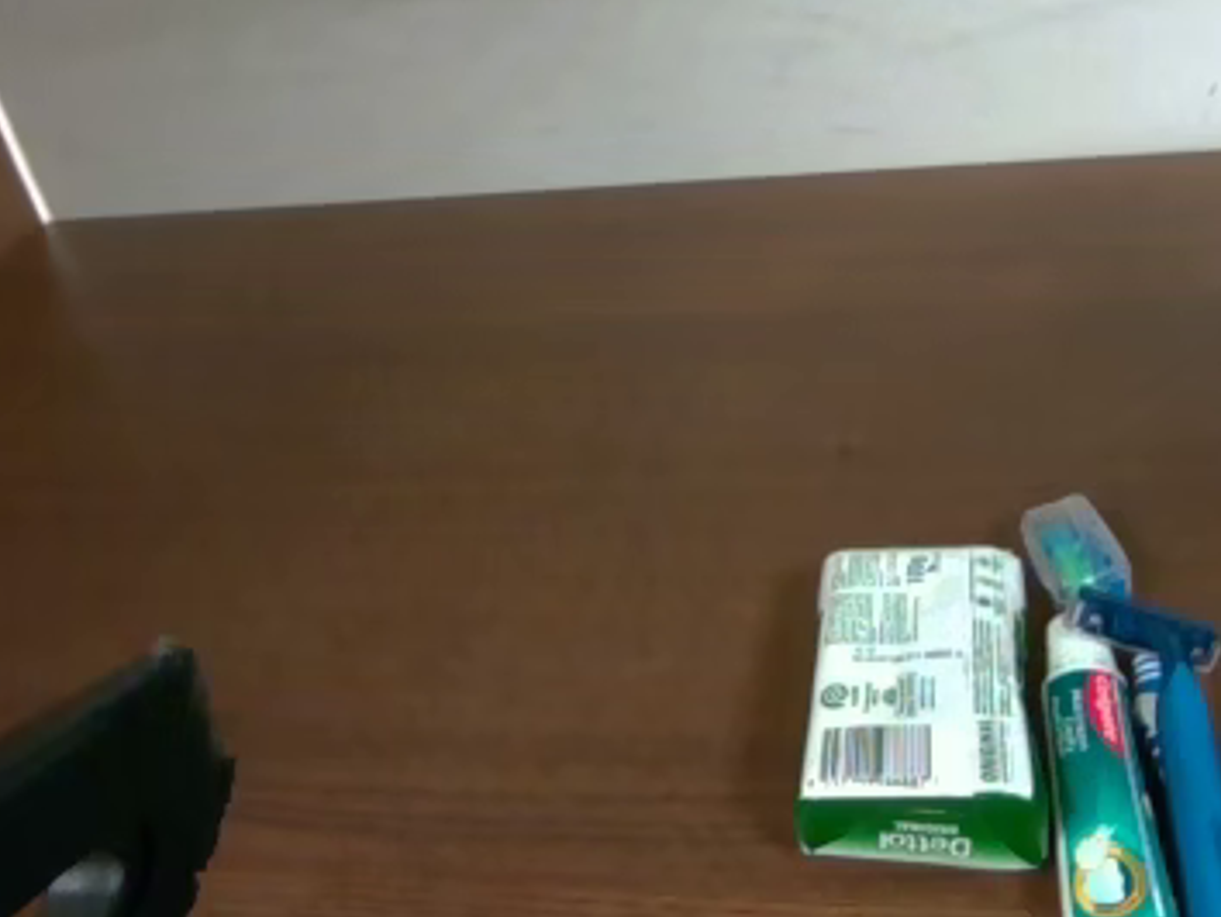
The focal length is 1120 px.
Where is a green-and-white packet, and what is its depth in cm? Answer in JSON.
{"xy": [919, 711], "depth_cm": 26.4}
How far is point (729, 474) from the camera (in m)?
0.405
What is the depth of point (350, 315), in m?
0.542
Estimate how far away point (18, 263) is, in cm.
64.4
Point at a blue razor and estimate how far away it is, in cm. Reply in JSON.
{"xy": [1184, 739], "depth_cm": 26.2}
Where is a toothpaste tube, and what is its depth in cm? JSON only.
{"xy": [1105, 794], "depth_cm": 25.3}
